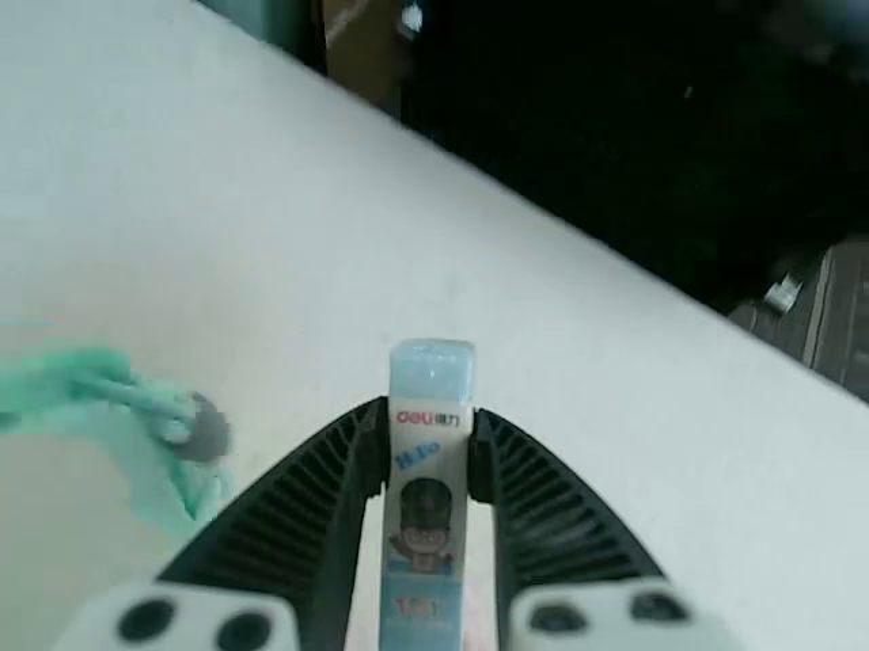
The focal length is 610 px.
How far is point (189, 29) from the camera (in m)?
0.433
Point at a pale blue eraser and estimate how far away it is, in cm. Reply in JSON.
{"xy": [429, 468], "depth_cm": 12.7}
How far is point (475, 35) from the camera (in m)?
0.549
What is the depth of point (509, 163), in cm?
62.3
